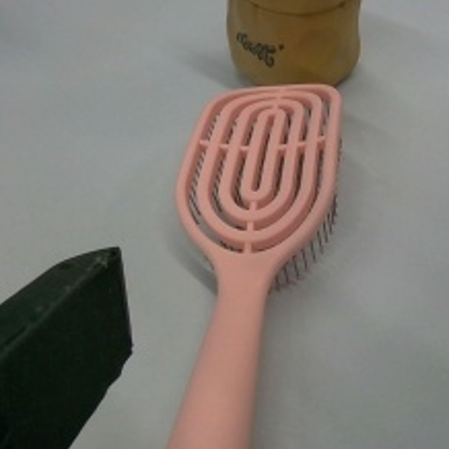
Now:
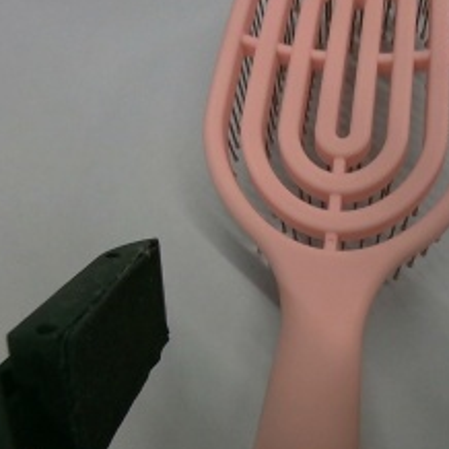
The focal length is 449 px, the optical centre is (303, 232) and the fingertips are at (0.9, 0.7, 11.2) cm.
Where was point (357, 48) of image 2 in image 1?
[267, 143]
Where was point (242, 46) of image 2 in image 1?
[199, 145]
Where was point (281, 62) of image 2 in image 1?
[222, 153]
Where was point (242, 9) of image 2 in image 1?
[200, 126]
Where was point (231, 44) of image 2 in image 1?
[193, 144]
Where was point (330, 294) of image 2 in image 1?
[244, 277]
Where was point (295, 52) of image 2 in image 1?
[230, 147]
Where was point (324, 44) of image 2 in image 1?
[248, 142]
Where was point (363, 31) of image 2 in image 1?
[271, 134]
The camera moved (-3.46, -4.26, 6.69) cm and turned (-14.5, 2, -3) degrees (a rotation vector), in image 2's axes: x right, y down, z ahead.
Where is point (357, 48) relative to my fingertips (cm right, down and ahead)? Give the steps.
In image 1: (267, 143)
Lens distortion: small
Corrected for the turn = (267, 143) rotated by (14.5, -2, 3) degrees = (255, 13)
Shift in x = 255 − 357 = -102 px
Pixels from centre = 255 − 303 = -48 px
Depth = (focal length × move right − pixels from centre × move ahead) ÷ shift = (449 × (-3.46) − (-48) × 6.69) ÷ (-102) = (-1553.54 − (-321.12)) ÷ (-102) = -1232.42 ÷ (-102) = 12.1 cm
Right of the camera = (x − centre x) × depth ÷ focal length = (357 − 303) × 12.1 ÷ 449 = 1.5 cm
Down from the camera = (y − centre y) × depth ÷ focal length = (48 − 232) × 12.1 ÷ 449 = -5.0 cm
From the fingertips = (right, down, depth) − fingertips = (1.5, -5.0, 12.1) − (0.9, 0.7, 11.2) = (0.6, -5.7, 0.9) cm
Between the fingers? no
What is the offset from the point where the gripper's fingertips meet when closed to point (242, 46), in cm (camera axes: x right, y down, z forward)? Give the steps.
In image 1: (199, 145)
Lens distortion: small
Corrected for the turn = (199, 145) rotated by (14.5, -2, 3) degrees = (180, 10)
Shift in x = 180 − 242 = -62 px
Pixels from centre = 180 − 303 = -123 px
Depth = (focal length × move right − pixels from centre × move ahead) ÷ shift = (449 × (-3.46) − (-123) × 6.69) ÷ (-62) = (-1553.54 − (-822.87)) ÷ (-62) = -730.67 ÷ (-62) = 11.8 cm
Right of the camera = (x − centre x) × depth ÷ focal length = (242 − 303) × 11.8 ÷ 449 = -1.6 cm
Down from the camera = (y − centre y) × depth ÷ focal length = (46 − 232) × 11.8 ÷ 449 = -4.9 cm
From the fingertips = (right, down, depth) − fingertips = (-1.6, -4.9, 11.8) − (0.9, 0.7, 11.2) = (-2.5, -5.6, 0.6) cm
Between the fingers? no
